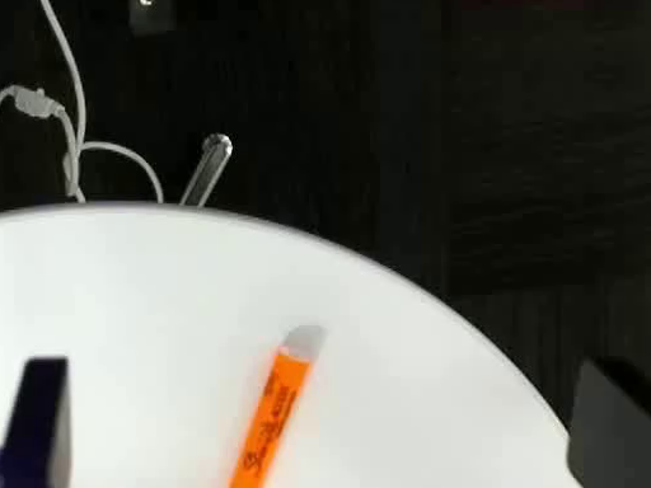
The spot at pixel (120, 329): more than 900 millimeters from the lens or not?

no

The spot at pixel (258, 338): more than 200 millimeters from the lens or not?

yes

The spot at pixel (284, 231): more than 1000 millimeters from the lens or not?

no

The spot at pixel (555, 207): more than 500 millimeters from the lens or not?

yes

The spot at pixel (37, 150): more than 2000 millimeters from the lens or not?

no

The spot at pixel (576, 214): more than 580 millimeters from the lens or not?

yes

